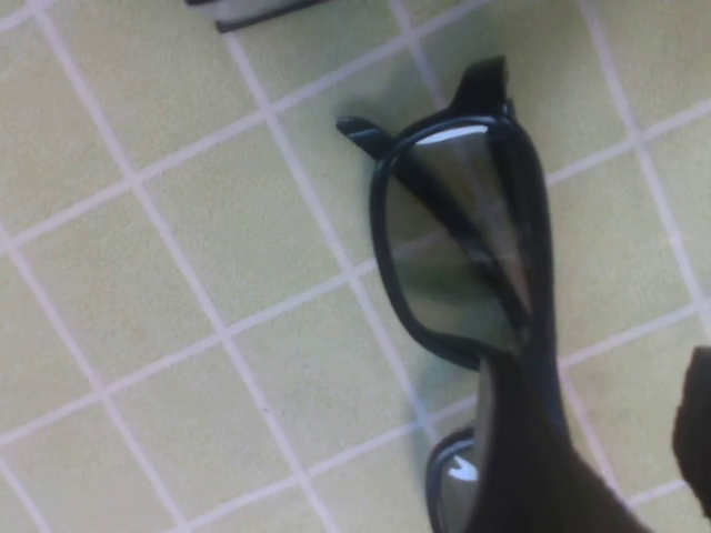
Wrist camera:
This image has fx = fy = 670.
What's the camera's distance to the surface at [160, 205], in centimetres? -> Around 18.2 centimetres
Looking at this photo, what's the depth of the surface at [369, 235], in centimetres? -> Around 18.1 centimetres
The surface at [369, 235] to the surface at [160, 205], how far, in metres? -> Around 0.057 metres
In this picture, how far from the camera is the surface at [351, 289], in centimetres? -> Around 18.5 centimetres
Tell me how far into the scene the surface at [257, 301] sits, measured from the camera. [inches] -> Around 7.4 inches
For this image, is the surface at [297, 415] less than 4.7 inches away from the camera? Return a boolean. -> False
